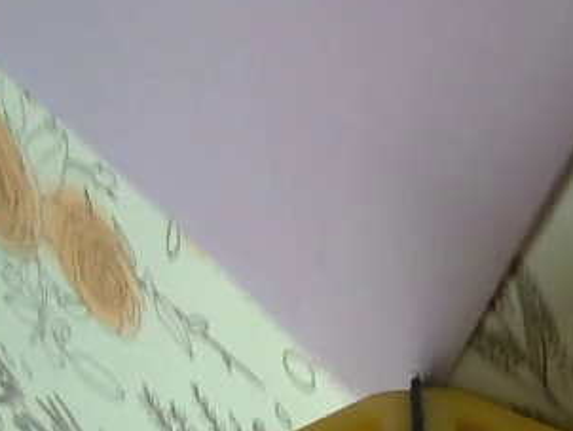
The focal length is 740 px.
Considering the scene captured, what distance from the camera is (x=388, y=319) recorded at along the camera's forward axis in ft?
0.311

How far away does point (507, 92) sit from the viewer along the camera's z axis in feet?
0.229

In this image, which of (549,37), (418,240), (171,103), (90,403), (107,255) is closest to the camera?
(549,37)

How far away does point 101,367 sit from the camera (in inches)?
6.59

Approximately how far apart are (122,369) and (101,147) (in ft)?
0.165

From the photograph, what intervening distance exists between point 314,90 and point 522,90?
29mm

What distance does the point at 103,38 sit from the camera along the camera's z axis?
120mm

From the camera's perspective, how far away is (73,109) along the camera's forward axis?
0.445ft

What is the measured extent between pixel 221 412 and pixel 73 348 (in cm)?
5.3

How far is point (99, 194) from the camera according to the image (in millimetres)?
140

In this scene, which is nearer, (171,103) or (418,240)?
(418,240)

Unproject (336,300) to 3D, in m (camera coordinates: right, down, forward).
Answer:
(0.007, 0.011, 0.101)

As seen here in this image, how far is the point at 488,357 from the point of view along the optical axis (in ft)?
0.278

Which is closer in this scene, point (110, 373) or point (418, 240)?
point (418, 240)

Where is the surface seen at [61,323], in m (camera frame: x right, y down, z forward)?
(-0.048, 0.023, 0.175)

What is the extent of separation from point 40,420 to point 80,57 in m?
0.117

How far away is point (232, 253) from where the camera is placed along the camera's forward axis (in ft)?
0.379

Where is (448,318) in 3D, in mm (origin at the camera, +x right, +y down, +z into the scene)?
(19, 12, 87)

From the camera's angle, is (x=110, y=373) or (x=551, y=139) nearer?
(x=551, y=139)

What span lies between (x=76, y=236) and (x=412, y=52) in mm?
97

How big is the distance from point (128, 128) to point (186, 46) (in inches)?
0.93

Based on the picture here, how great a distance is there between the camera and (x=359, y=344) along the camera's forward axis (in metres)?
0.101

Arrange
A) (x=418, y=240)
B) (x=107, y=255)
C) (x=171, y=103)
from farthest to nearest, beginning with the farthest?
(x=107, y=255), (x=171, y=103), (x=418, y=240)
